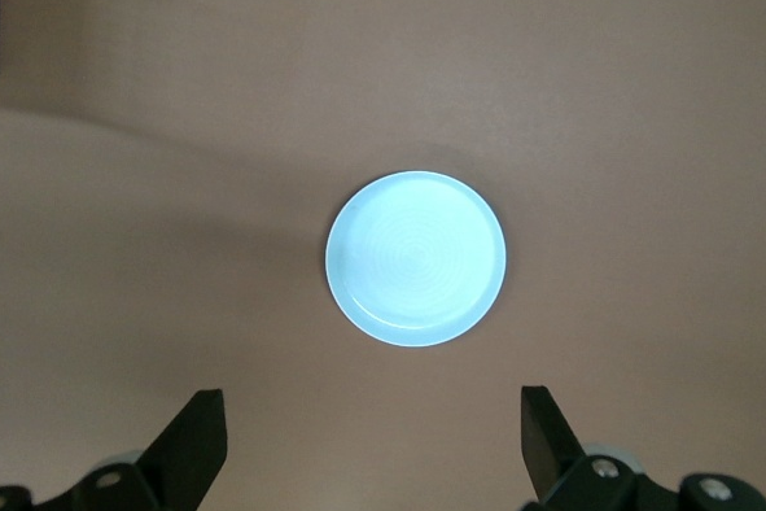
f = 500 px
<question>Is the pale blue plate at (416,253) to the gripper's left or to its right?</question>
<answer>right</answer>
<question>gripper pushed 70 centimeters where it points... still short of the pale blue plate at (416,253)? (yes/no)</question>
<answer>no</answer>
